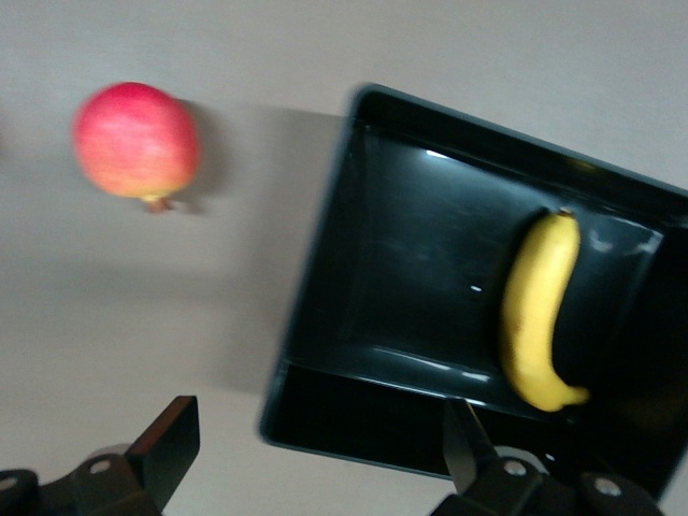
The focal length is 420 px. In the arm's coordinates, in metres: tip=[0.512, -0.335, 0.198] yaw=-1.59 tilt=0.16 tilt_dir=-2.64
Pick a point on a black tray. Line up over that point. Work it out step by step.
Black tray: pixel (438, 190)
Spot straight below the gripper: (316, 282)
Gap right in the image: about 0.104 m
Gap up in the image: about 0.077 m
Image right, in the arm's axes = (cos(yaw), sin(yaw)) = (cos(-1.59), sin(-1.59)) = (-0.019, -1.000)
Image up, in the arm's axes = (-sin(yaw), cos(yaw)) = (1.000, -0.019)
Move = gap right * image right + gap up * image up = 0.104 * (-0.019, -1.000) + 0.077 * (1.000, -0.019) = (0.075, -0.105) m
Goal = tip + move = (0.512, -0.335) + (0.075, -0.105) = (0.587, -0.440) m
Length of the move = sqrt(0.075^2 + (-0.105)^2) = 0.129 m
Lined up before the move (within 0.02 m)? 0.129 >= 0.02, so no
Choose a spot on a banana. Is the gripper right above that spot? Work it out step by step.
Banana: pixel (548, 253)
Spot straight below the gripper: (316, 282)
Gap right in the image: about 0.187 m
Gap up in the image: about 0.028 m
Image right, in the arm's axes = (cos(yaw), sin(yaw)) = (cos(-1.59), sin(-1.59)) = (-0.019, -1.000)
Image up, in the arm's axes = (-sin(yaw), cos(yaw)) = (1.000, -0.019)
Move = gap right * image right + gap up * image up = 0.187 * (-0.019, -1.000) + 0.028 * (1.000, -0.019) = (0.024, -0.188) m
Goal = tip + move = (0.512, -0.335) + (0.024, -0.188) = (0.536, -0.523) m
Length of the move = sqrt(0.024^2 + (-0.188)^2) = 0.190 m
Lined up (within 0.02 m)? 0.190 >= 0.02, so no
